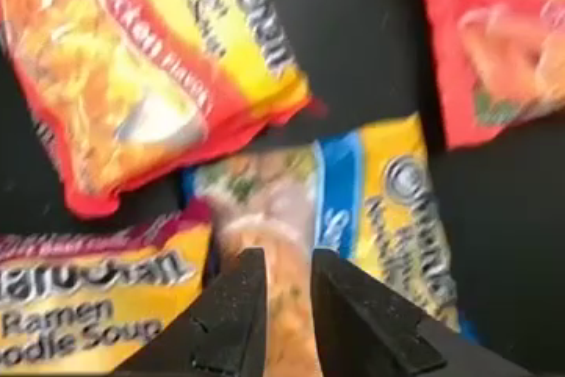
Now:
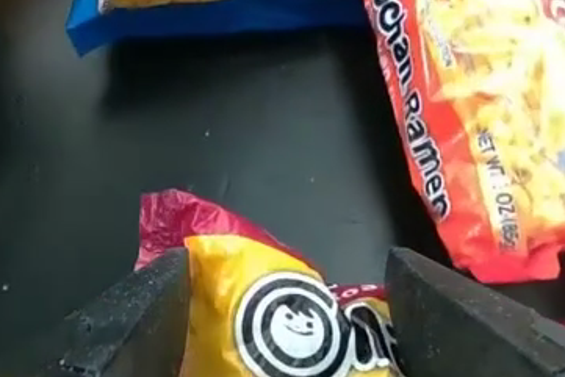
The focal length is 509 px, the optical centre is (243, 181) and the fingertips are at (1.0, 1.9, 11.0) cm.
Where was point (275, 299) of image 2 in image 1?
out of view
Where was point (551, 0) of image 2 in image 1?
out of view
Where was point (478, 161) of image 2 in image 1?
[69, 146]
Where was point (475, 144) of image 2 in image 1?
[66, 134]
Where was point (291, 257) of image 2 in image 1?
out of view
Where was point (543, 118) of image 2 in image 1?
[106, 105]
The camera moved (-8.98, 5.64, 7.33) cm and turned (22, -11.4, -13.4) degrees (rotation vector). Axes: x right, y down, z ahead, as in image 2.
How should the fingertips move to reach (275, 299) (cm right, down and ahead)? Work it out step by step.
Match in image 1: out of view, so can't triangulate
Depth by eye ≈ 9.5 cm
Right of the camera = (x - centre x) · depth / focal length = (275 - 243) · 9.5 / 509 = 0.6 cm
Down from the camera = (y - centre y) · depth / focal length = (299 - 181) · 9.5 / 509 = 2.2 cm
Offset = (right, down, depth) - fingertips = (0.6, 2.2, 9.5) - (1.0, 1.9, 11.0) = (-0.4, 0.3, -1.5) cm
Between the fingers? yes
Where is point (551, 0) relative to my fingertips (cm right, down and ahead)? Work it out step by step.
Match in image 1: out of view, so can't triangulate
Depth by eye ≈ 14.5 cm
Right of the camera = (x - centre x) · depth / focal length = (551 - 243) · 14.5 / 509 = 8.8 cm
Down from the camera = (y - centre y) · depth / focal length = (0 - 181) · 14.5 / 509 = -5.2 cm
Offset = (right, down, depth) - fingertips = (8.8, -5.2, 14.5) - (1.0, 1.9, 11.0) = (7.8, -7.1, 3.5) cm
Between the fingers? no
